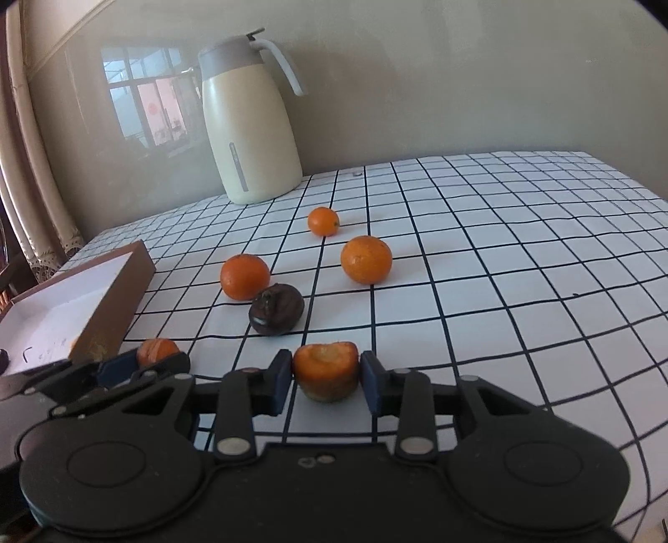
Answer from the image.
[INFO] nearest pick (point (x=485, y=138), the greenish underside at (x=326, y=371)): greenish underside at (x=326, y=371)
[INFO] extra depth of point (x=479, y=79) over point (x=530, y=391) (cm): 27.5
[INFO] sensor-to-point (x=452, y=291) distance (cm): 21.4
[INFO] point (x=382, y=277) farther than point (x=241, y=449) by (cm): 17.9
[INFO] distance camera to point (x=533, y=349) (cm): 15.4
